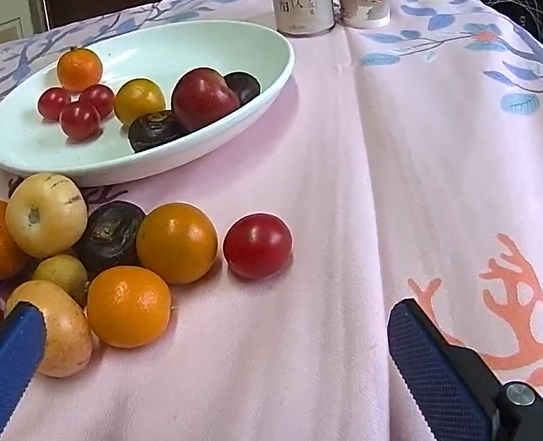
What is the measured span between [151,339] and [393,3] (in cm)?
47.2

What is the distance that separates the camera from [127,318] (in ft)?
0.54

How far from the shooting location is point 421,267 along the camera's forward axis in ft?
0.62

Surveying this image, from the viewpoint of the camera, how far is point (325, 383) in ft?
0.52

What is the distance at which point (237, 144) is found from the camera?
28.5cm

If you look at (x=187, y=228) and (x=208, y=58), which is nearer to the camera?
(x=187, y=228)

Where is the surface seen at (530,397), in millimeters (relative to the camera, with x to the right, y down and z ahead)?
(54, 37, 71)

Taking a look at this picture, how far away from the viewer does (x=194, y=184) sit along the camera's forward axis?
259 mm

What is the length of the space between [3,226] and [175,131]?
12.0cm

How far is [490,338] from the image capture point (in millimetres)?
156

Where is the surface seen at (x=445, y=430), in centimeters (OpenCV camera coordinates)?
(4.0, 4.8, 8.3)

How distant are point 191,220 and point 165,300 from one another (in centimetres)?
3.9

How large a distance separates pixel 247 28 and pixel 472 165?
0.25 meters

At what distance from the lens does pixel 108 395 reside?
0.16 m

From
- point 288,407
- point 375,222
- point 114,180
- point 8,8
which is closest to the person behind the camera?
point 288,407

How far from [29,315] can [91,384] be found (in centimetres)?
8.7

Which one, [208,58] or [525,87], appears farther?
[208,58]

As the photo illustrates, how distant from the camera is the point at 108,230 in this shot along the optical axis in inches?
8.13

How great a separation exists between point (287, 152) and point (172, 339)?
5.64 inches

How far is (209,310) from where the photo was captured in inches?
7.50

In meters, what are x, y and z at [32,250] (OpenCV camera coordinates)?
(-0.117, 0.017, 0.187)

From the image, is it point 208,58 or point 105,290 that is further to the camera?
point 208,58

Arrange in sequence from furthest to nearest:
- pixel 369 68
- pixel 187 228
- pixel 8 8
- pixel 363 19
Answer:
pixel 8 8, pixel 363 19, pixel 369 68, pixel 187 228
